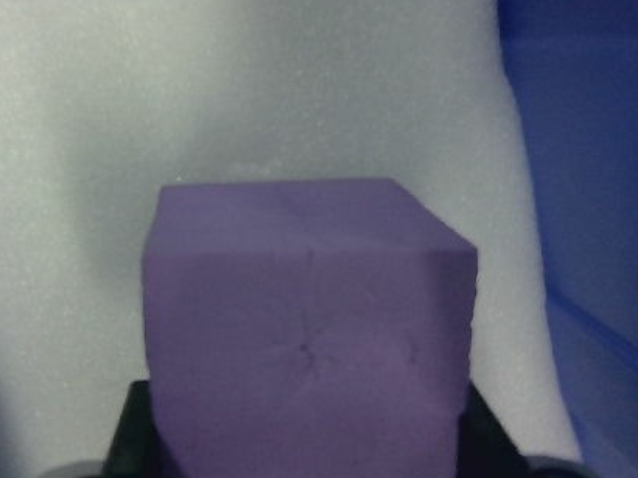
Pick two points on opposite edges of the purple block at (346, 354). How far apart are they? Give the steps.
Actual size ≈ 5.7 cm
Endpoints: (147, 354), (469, 354)
Size in the image = 469 − 147 = 322 px
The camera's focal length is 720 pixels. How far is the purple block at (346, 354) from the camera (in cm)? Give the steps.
Distance = focal length × actual size ÷ size in the image = 720 × 5.7 ÷ 322 = 12.7 cm
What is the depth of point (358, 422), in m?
0.13
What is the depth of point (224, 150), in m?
0.20
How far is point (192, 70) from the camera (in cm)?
19.9
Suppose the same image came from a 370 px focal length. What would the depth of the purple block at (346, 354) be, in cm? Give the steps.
Distance = focal length × actual size ÷ size in the image = 370 × 5.7 ÷ 322 = 6.5 cm
